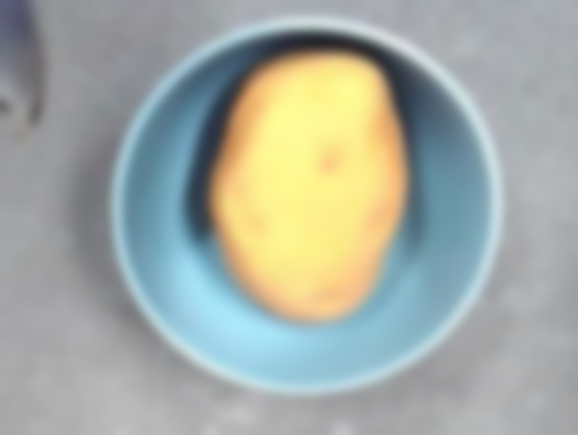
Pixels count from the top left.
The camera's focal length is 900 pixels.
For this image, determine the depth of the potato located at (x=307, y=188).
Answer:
About 27.3 centimeters.
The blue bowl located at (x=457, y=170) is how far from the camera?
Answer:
About 29.5 centimeters.
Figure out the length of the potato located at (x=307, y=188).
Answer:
About 8.8 centimeters.
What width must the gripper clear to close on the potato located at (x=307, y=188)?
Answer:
About 6.1 centimeters.
